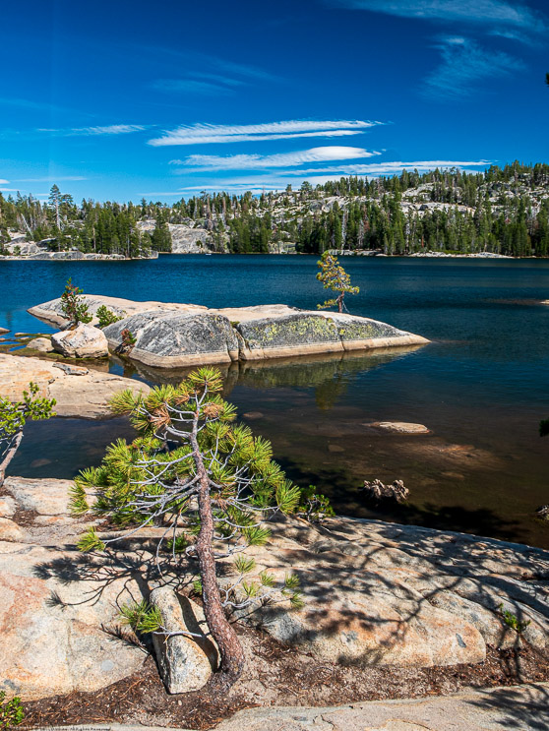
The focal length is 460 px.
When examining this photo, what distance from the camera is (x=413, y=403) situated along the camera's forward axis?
2556cm

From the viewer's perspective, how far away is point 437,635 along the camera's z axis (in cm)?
647

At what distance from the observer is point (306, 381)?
3011cm

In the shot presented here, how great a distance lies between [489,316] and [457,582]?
179 feet

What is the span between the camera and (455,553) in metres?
10.2

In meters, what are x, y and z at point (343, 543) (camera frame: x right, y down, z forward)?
(1.47, 3.77, 9.70)

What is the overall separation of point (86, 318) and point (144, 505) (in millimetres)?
38823

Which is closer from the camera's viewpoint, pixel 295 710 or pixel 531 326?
pixel 295 710

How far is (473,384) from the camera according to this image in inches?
1151

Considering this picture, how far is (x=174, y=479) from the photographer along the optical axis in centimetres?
750

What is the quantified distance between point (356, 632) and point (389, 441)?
14071mm

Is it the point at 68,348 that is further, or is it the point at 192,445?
the point at 68,348

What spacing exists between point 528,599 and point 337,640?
12.6 ft

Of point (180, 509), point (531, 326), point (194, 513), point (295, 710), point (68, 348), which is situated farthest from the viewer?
point (531, 326)

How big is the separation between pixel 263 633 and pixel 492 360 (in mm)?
33952

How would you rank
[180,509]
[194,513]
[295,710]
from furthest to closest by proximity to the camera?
[194,513] → [180,509] → [295,710]

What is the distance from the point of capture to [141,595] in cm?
661

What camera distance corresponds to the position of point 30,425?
67.4 feet

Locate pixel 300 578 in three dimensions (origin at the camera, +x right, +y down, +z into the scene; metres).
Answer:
(0.42, 3.45, 7.45)

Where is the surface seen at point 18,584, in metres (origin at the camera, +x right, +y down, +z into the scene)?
(-3.55, 3.04, 6.34)

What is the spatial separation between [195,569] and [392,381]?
24.5m

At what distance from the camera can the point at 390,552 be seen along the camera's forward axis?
30.8ft

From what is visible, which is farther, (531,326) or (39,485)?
(531,326)
